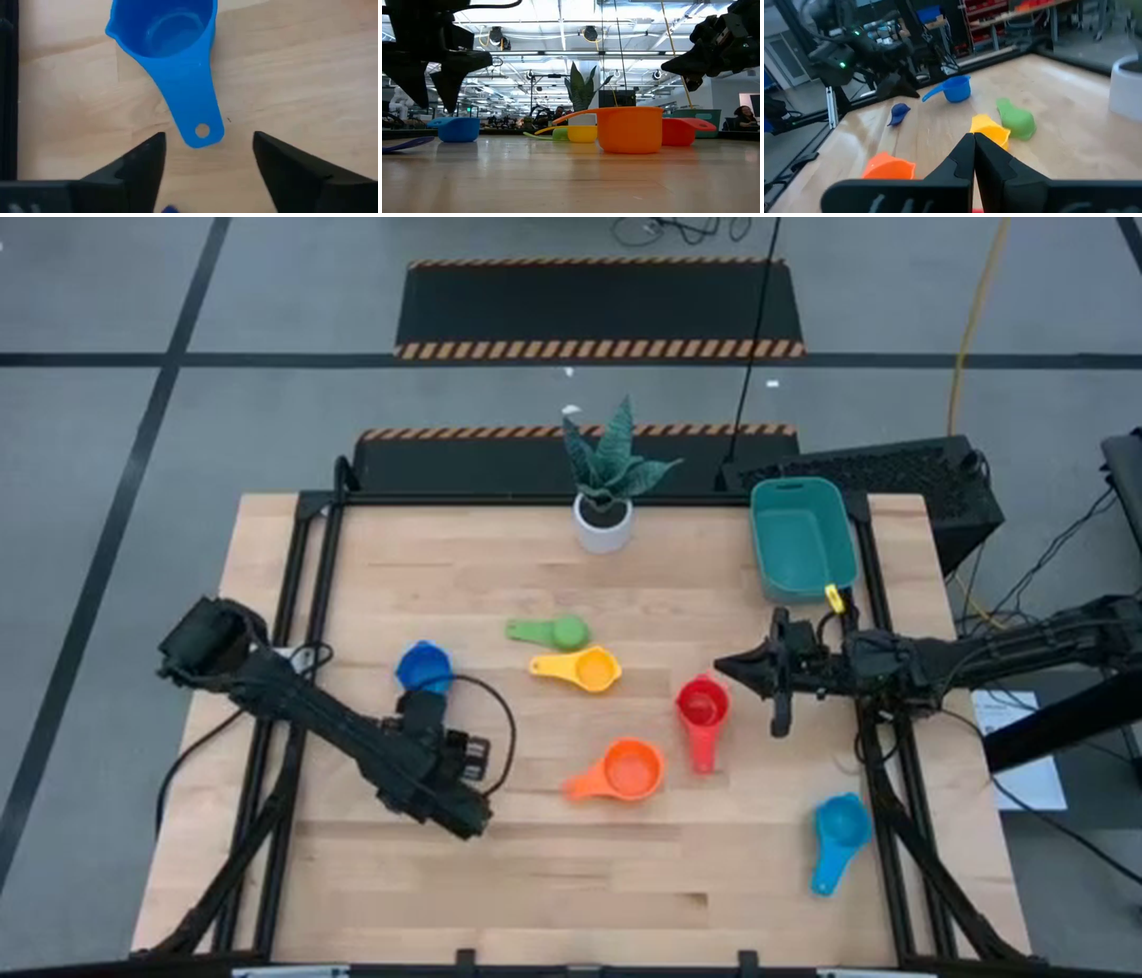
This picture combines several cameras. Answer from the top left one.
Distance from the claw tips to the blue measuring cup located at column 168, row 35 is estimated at 119 mm.
